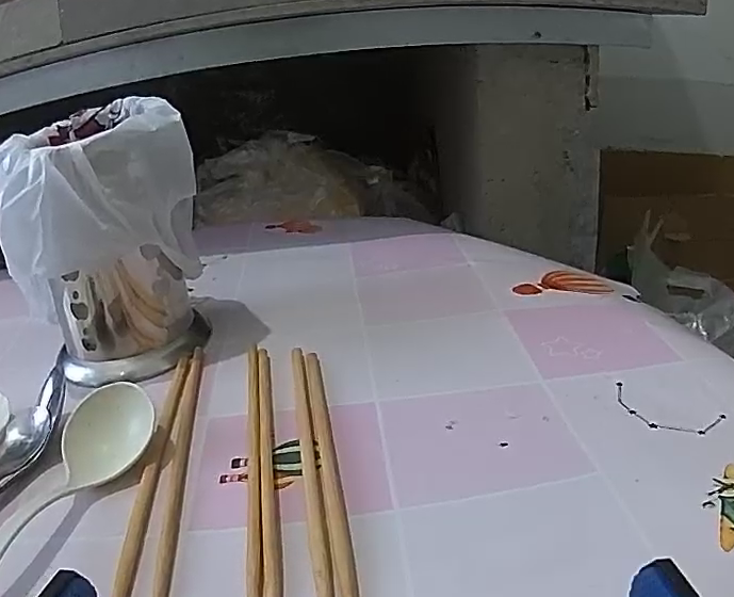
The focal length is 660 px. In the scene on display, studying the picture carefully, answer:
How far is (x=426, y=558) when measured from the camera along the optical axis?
25.4 cm

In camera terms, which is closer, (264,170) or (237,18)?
(237,18)

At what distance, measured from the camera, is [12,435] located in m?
0.35

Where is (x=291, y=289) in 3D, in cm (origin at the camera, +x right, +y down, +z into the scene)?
(-6.2, -0.8, 54.1)

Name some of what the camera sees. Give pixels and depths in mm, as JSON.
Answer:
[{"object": "white plastic bag", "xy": [91, 202], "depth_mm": 370}]

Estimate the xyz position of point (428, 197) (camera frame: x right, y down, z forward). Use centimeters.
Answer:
(8.3, -13.7, 88.1)

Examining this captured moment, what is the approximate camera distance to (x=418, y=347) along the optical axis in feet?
1.42

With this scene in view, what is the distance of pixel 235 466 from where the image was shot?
32.7cm

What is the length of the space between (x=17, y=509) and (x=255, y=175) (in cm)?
46.8

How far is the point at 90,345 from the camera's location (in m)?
0.42

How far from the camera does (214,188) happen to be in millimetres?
708

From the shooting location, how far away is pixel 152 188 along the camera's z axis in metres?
0.39

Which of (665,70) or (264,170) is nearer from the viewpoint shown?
(264,170)

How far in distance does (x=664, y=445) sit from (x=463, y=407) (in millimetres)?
113

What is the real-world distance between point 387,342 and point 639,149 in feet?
3.17

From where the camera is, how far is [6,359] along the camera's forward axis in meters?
0.47

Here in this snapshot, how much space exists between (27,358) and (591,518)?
424 millimetres

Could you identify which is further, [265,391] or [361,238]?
[361,238]
